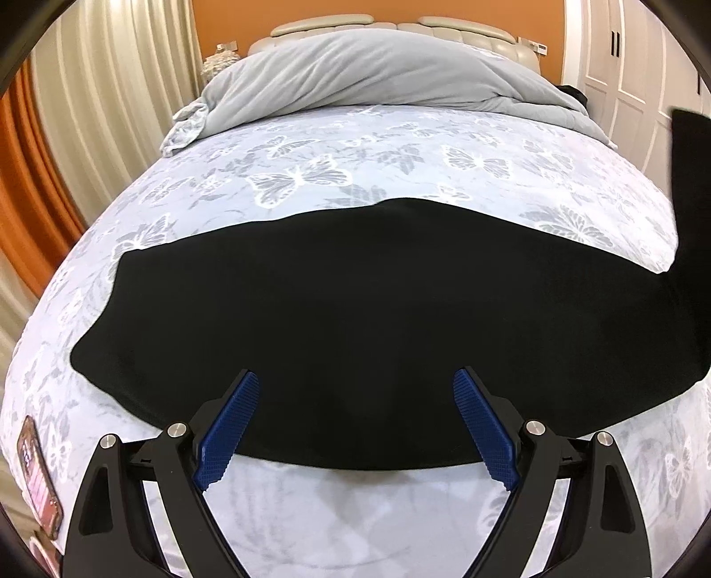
the butterfly-print bedspread at x=311, y=169 to the spot at x=324, y=413 depth separation (mm):
227
the grey duvet at x=377, y=75 observed depth (mm):
584
the spot at x=412, y=158 camera range (mm):
389
